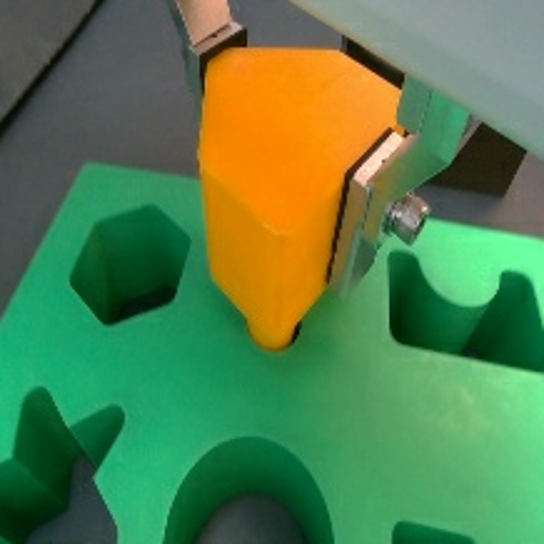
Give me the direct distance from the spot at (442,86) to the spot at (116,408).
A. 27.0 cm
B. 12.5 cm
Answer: B
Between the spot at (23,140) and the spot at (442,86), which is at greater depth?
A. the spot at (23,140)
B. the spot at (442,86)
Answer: A
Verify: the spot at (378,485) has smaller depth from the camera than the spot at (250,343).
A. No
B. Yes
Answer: B
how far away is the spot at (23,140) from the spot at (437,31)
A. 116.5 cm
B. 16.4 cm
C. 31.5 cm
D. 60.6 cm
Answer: C
